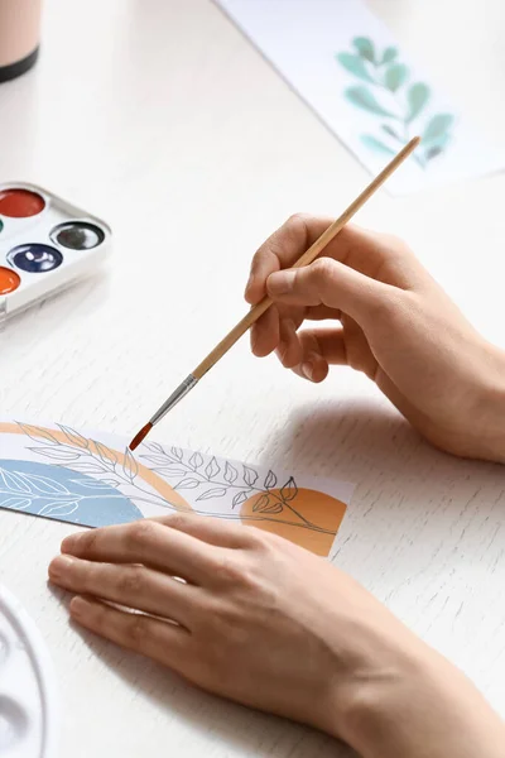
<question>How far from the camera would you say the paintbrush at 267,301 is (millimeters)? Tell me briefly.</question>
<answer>The distance from the camera to the paintbrush at 267,301 is 756 millimeters.</answer>
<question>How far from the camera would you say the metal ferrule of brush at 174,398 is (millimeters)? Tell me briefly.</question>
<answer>The distance from the camera to the metal ferrule of brush at 174,398 is 747 millimeters.</answer>
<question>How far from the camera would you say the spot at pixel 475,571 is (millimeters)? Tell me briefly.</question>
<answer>The distance from the camera to the spot at pixel 475,571 is 718 millimeters.</answer>
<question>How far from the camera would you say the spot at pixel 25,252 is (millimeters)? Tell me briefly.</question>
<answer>The distance from the camera to the spot at pixel 25,252 is 813 millimeters.</answer>
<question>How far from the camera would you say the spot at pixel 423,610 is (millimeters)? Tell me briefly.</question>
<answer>The distance from the camera to the spot at pixel 423,610 is 696 millimeters.</answer>
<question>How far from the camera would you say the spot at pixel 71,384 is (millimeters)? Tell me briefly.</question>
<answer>The distance from the camera to the spot at pixel 71,384 is 771 millimeters.</answer>
